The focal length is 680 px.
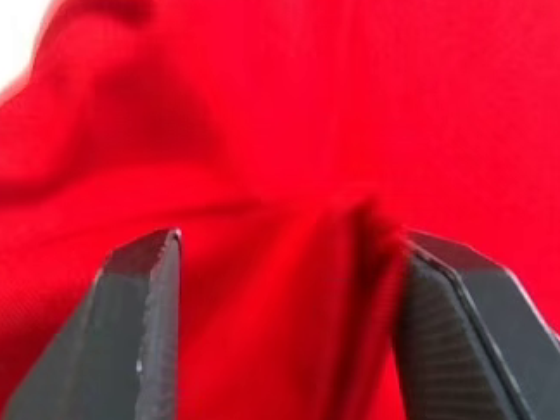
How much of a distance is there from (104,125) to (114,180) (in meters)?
0.01

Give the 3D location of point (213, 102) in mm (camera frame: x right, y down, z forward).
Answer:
(-12, -20, 123)

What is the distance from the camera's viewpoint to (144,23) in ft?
0.41

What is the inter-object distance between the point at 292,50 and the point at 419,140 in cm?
2.8

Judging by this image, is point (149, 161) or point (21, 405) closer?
point (21, 405)

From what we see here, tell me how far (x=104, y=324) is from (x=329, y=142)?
64mm

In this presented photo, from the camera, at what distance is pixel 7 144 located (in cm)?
11.9

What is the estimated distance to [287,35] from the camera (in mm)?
128

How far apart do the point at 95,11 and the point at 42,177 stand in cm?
3.6

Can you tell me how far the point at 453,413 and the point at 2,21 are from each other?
11.8 centimetres

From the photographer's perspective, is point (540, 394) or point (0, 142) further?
point (0, 142)

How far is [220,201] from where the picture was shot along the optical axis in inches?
4.50

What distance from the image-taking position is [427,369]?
0.263 ft

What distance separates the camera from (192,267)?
10.3cm

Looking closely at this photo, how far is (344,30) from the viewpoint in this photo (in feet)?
0.43

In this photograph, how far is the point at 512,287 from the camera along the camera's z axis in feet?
0.25

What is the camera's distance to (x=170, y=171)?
0.12 metres

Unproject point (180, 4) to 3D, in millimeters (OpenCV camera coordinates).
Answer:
(-19, -39, 127)

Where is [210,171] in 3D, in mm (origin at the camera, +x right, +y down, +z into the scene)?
(-12, -7, 119)
